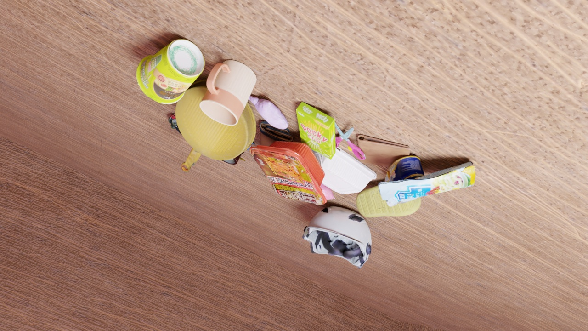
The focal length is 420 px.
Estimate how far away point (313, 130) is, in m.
0.925
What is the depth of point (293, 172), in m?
0.973
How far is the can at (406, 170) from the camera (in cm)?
95.1
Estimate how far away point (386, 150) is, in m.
0.931
